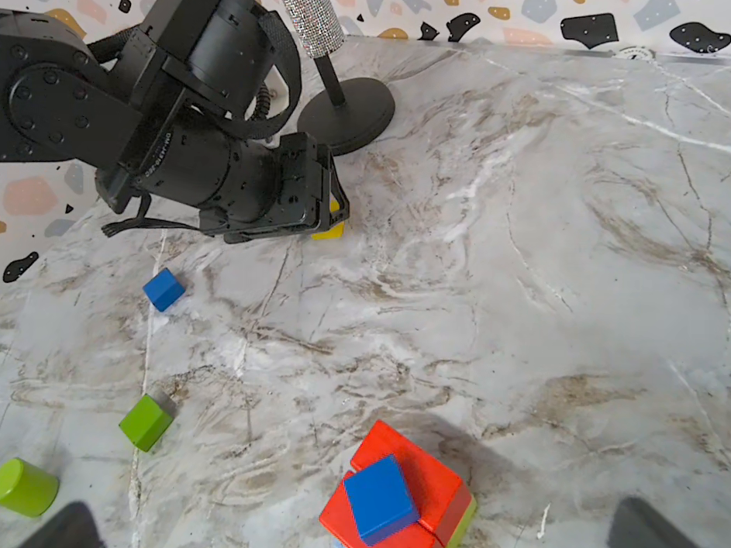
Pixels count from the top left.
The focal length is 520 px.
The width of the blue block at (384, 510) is 3cm.
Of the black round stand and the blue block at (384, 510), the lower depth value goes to the blue block.
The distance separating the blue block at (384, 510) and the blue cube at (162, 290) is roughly 32cm.
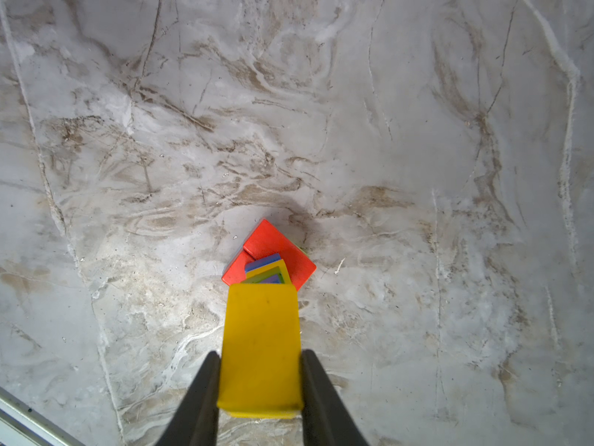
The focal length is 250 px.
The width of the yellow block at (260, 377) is 3cm.
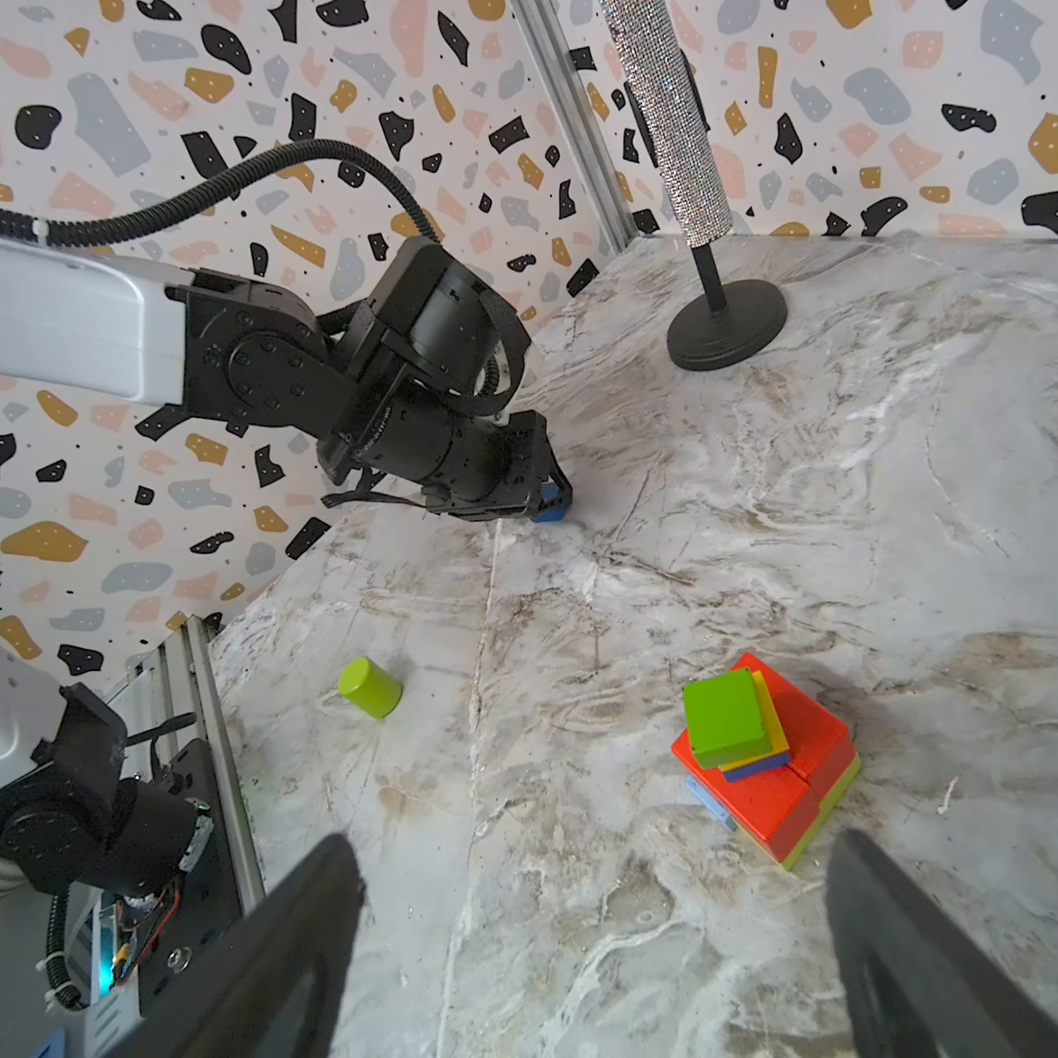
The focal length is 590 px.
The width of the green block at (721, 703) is 3cm.
